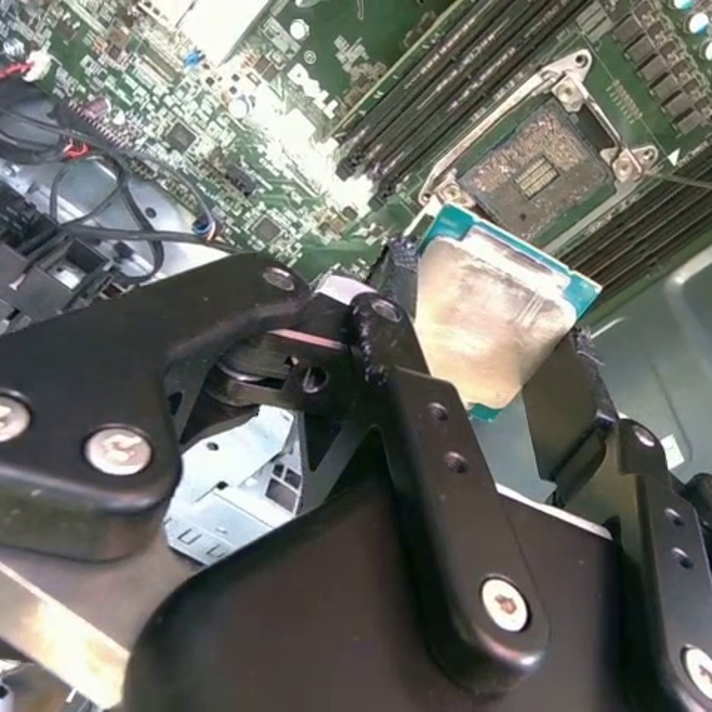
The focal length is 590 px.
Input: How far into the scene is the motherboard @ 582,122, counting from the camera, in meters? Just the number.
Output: 0.272
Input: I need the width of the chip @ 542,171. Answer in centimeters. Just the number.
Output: 5.7
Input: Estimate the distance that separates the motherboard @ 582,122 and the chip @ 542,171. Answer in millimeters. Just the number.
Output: 28
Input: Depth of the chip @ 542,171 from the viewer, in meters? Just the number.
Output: 0.286
